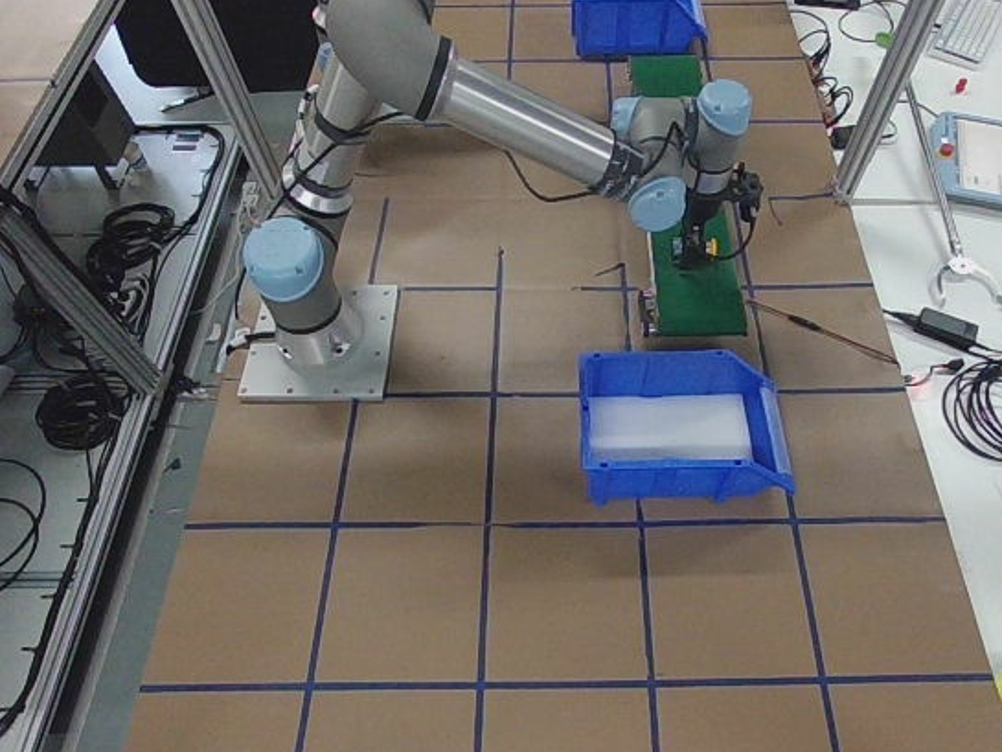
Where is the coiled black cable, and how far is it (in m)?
(967, 403), 1.244 m
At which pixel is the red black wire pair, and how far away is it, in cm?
(808, 326), 124.4 cm
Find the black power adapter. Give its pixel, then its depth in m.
(938, 322), 1.327 m
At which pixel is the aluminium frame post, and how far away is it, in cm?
(912, 34), 109.9 cm
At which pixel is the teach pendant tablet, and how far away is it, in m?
(990, 162), 1.527 m
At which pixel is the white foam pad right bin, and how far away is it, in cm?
(624, 427), 111.4 cm
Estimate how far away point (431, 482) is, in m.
1.10
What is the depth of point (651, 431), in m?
1.11
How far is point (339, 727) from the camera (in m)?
0.92
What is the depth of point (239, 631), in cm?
98.1
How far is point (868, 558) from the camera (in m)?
1.03
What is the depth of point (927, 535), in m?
1.04
